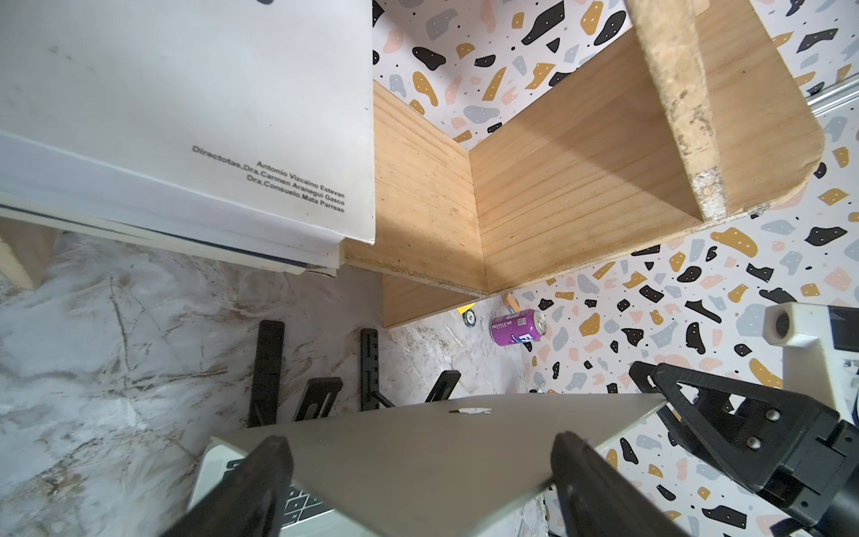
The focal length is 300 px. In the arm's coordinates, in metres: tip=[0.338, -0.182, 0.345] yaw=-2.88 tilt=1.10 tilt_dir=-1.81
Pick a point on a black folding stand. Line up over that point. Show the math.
Black folding stand: at (370, 363)
Spot straight below the gripper: (205, 435)
Offset right in the image: about 0.187 m
Offset up in the image: about 0.089 m
Image right, in the arm's axes = (cos(yaw), sin(yaw)) = (cos(-2.88), sin(-2.88)) = (-0.966, -0.259)
Image up, in the arm's axes = (-sin(yaw), cos(yaw)) = (0.259, -0.966)
Move = offset right * image right + offset up * image up = 0.187 * (-0.966, -0.259) + 0.089 * (0.259, -0.966) = (-0.158, -0.134) m
New position = tip + move = (0.338, -0.182) + (-0.158, -0.134) = (0.180, -0.316) m
Length of the move = sqrt((-0.158)^2 + (-0.134)^2) = 0.207 m
Already lined up (within 0.02 m)? 0.207 >= 0.02, so no
